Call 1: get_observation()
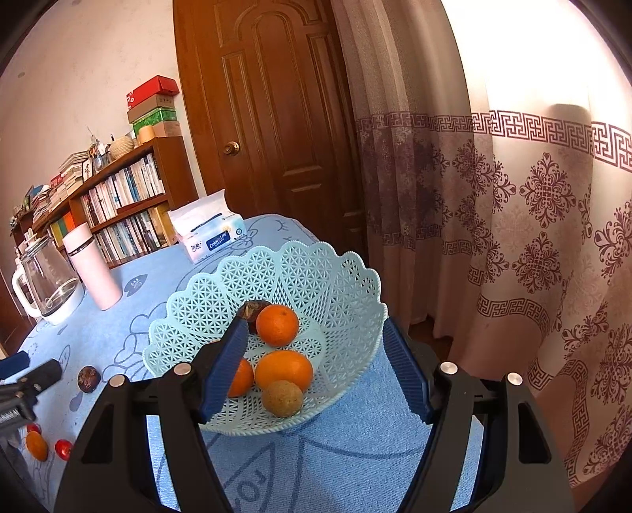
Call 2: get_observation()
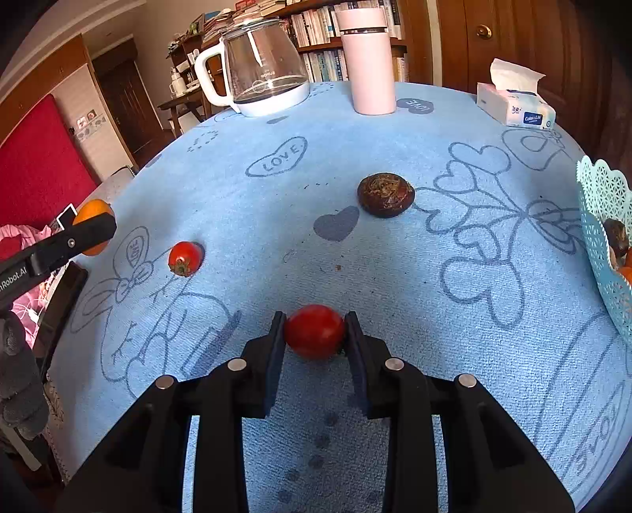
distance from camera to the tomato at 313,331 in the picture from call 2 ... 4.1 inches
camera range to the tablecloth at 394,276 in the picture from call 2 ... 5.5 inches
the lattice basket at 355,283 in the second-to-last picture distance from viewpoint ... 8.6 inches
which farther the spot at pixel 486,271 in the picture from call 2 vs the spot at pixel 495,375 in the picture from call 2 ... The spot at pixel 486,271 in the picture from call 2
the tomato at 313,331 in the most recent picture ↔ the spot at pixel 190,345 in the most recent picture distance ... 3.4 inches
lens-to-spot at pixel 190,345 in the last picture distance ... 5.3 inches
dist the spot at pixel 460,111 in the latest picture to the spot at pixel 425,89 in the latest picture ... 4.7 inches
